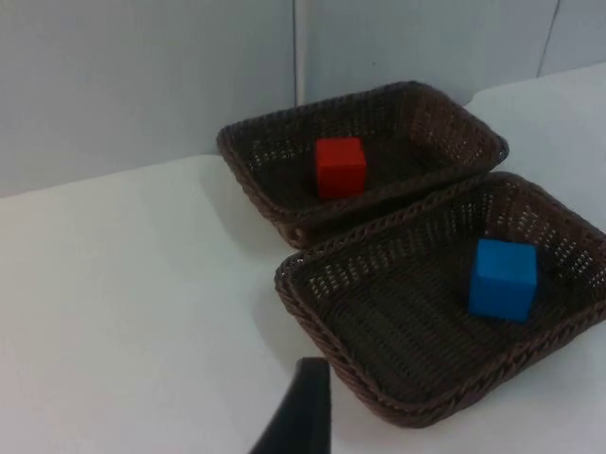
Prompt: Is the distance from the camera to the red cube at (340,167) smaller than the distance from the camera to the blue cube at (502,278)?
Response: no

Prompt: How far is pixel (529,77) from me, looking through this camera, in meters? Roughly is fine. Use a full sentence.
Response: The depth of pixel (529,77) is 0.89 meters.

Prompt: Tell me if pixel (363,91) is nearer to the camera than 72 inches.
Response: yes

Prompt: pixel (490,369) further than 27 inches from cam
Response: no

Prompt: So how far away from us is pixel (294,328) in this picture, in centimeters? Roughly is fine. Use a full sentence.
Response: From where the picture was taken, pixel (294,328) is about 54 centimeters away.

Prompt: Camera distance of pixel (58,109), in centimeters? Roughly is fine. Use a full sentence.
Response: Pixel (58,109) has a depth from the camera of 64 centimeters.

